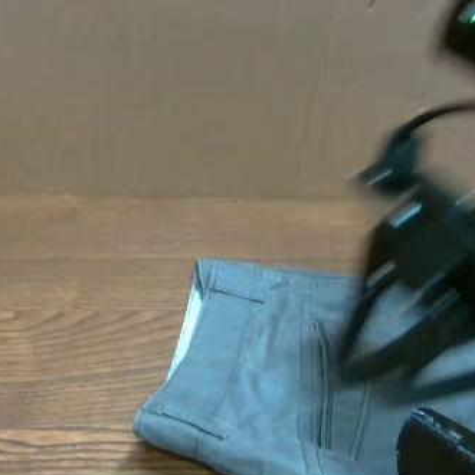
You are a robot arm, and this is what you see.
Input: Distance from the end of the fingers to the grey shorts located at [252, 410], please. (in millimetres)
Output: 220 millimetres
